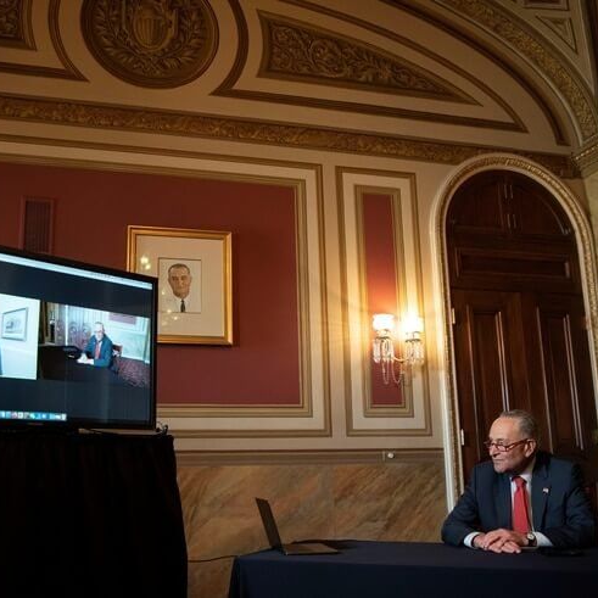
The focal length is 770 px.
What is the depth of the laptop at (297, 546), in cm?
276.6
